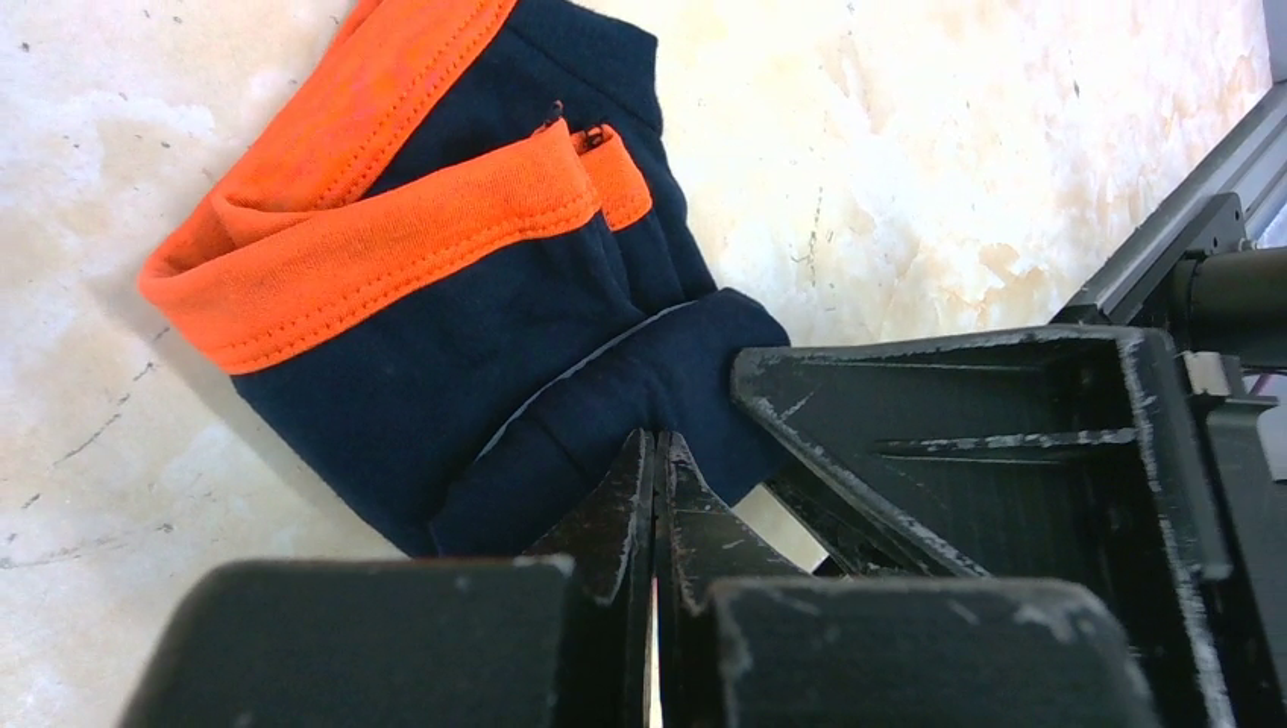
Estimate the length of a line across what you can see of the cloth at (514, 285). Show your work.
Physical span ≈ 12.4 cm
Endpoints: (310, 81), (731, 501)
Apparent span = √((731 − 310)² + (501 − 81)²) = 595 px
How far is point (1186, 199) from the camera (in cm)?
38.0
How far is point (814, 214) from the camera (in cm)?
21.1
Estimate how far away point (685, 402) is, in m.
0.15
